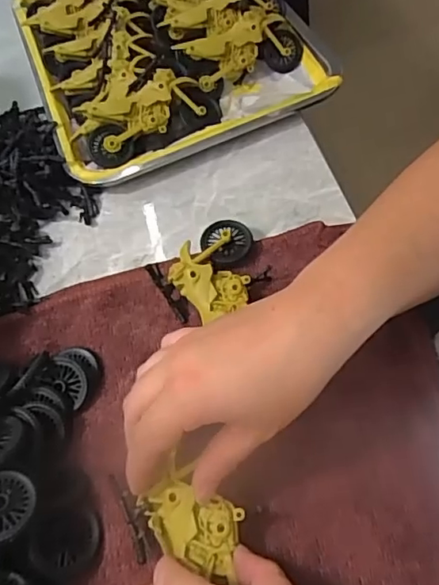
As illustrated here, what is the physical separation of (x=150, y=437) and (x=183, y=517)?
0.199 feet

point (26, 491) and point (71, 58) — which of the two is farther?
point (71, 58)

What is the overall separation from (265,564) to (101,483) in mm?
112

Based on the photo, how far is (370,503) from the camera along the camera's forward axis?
314 millimetres

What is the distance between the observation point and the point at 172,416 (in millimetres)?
268

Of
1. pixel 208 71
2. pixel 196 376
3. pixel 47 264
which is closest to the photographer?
pixel 196 376

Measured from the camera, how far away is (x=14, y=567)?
1.019 feet

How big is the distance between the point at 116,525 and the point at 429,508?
0.569 ft

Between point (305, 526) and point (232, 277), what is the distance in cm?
15.8

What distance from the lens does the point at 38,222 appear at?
463 millimetres

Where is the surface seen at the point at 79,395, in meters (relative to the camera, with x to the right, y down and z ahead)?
(-0.088, 0.063, 0.368)

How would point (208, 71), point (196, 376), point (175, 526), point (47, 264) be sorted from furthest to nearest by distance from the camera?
1. point (208, 71)
2. point (47, 264)
3. point (175, 526)
4. point (196, 376)

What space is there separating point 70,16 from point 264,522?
49.1 centimetres

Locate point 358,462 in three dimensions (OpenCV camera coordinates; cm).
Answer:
(8.1, 9.5, 32.5)

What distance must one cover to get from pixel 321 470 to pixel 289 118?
28.9 centimetres

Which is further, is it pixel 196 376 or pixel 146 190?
pixel 146 190

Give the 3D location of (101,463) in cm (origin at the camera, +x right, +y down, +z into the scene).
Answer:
(-6.9, 9.9, 34.9)

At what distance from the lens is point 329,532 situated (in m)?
0.313

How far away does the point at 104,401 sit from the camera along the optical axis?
0.369 meters

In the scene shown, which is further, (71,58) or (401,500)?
(71,58)

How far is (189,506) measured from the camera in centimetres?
31.0

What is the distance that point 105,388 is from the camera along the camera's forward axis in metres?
0.374

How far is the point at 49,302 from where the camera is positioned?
1.334 feet
